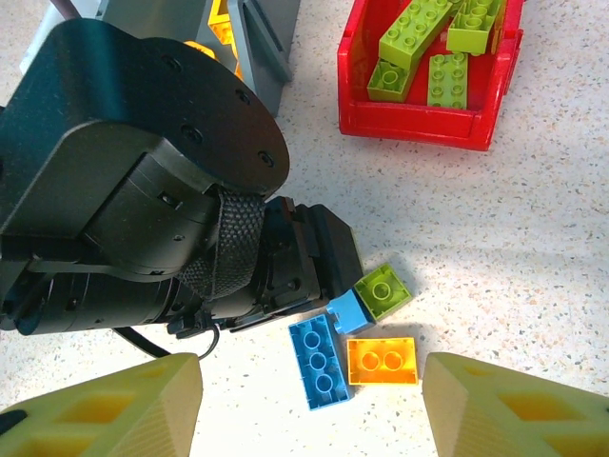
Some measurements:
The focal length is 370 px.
Prompt: For the long blue brick located at [321, 361], is its width over 2 centimeters?
Response: yes

Prompt: How far from the camera would you say the green brick located at [383, 291] is?
Response: about 28.0 centimeters

Prompt: From the image, estimate how long the orange brick located at [381, 361] really is.
Response: about 4.8 centimeters

Prompt: Grasp planning: width of the orange brick located at [381, 361]?
Response: about 3.1 centimeters

Prompt: Tell me the actual length of the long blue brick located at [321, 361].
Response: about 6.4 centimeters

